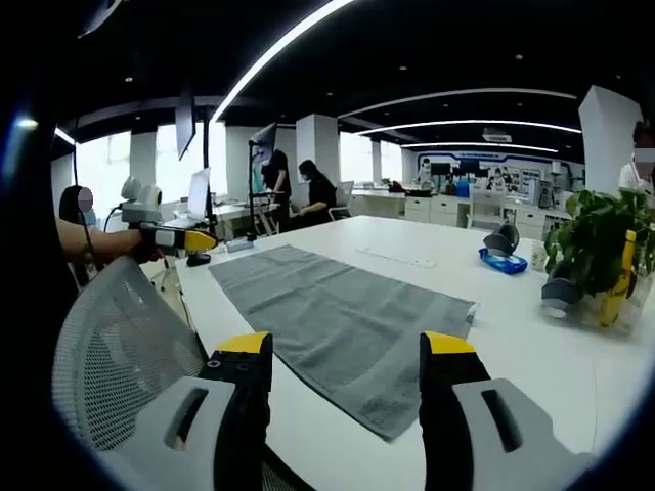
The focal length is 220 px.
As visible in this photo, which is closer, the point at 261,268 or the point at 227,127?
the point at 261,268

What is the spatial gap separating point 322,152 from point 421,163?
305.6 cm

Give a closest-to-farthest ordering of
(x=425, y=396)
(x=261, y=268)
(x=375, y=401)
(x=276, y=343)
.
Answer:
(x=425, y=396), (x=375, y=401), (x=276, y=343), (x=261, y=268)

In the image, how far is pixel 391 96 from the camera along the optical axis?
353.4 cm

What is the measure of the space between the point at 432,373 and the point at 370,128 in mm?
6326

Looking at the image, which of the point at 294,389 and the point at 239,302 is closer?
the point at 294,389

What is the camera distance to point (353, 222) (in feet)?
4.13

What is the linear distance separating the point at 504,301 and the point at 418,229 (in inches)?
26.96

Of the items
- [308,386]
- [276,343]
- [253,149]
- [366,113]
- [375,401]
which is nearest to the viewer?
[375,401]

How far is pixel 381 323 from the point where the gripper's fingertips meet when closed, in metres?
0.25

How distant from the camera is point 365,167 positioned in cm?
597.7

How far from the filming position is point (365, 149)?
19.317 ft

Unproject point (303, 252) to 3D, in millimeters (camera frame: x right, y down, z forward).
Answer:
(-129, 49, 760)

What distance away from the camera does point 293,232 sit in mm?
1075

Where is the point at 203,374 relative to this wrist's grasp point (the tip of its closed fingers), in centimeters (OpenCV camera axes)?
(-6.5, -0.2, -6.9)

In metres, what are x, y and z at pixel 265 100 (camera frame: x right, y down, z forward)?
(-1.502, -2.781, 3.547)

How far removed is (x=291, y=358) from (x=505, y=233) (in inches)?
29.39

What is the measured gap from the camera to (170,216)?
3.40 meters

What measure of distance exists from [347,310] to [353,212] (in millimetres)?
3331

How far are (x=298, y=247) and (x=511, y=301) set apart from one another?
0.73 m

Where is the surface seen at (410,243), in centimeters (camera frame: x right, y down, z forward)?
(27.4, 2.2, 80.8)

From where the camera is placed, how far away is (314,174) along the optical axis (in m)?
2.55

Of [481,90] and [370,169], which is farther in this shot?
[370,169]

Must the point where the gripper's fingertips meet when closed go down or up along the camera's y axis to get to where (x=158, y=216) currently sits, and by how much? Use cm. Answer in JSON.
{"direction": "up", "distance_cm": 9.4}

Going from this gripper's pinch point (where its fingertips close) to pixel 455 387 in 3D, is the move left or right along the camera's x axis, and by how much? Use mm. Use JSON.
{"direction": "right", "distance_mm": 29}

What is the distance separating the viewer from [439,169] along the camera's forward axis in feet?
17.85

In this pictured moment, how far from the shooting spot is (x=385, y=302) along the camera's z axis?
42.4 cm
